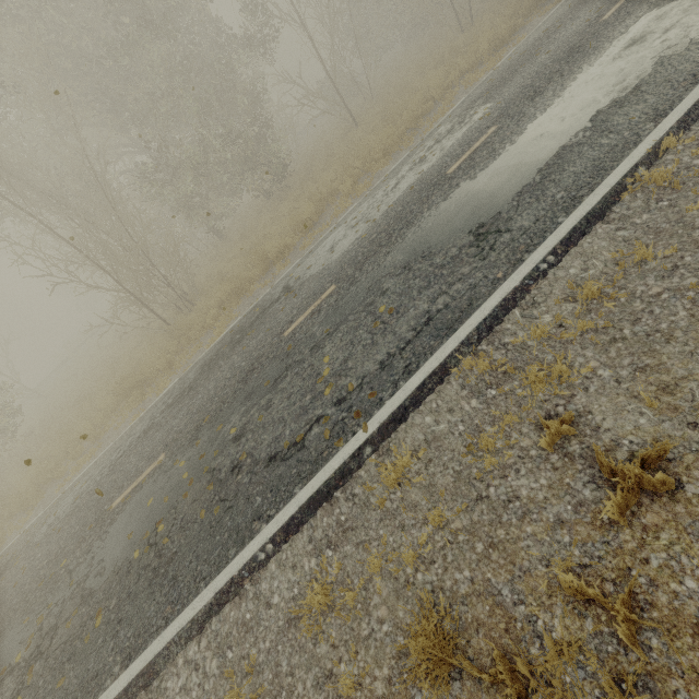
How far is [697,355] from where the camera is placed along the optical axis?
289cm

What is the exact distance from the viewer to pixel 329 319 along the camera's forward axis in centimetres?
664

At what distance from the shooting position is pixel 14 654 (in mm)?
5836

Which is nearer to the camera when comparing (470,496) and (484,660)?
(484,660)

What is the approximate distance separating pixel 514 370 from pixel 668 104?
15.0 feet

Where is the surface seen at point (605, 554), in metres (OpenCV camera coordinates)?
(1.80, 1.44, 2.46)

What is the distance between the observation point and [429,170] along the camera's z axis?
8367mm

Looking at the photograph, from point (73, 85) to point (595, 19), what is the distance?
1947 cm

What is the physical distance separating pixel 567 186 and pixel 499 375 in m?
3.18

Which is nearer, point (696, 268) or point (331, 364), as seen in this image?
point (696, 268)

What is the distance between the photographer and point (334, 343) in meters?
5.99

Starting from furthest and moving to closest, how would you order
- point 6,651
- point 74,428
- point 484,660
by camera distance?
point 74,428 > point 6,651 > point 484,660

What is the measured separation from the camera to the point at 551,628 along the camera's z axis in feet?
7.85

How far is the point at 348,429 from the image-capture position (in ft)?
15.0

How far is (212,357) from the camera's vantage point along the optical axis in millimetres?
9477

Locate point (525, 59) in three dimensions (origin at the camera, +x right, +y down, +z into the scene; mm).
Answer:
(4728, -7772, 9367)

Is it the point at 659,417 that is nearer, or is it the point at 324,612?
the point at 659,417

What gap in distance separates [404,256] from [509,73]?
728 cm

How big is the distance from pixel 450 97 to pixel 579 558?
47.6ft

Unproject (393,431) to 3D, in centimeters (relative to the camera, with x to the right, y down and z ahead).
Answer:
(54, 100, 425)

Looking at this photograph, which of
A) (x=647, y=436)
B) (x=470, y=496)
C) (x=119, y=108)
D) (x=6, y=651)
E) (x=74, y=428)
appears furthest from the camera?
(x=119, y=108)

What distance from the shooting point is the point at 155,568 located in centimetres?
509

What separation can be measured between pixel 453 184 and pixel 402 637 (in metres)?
7.31
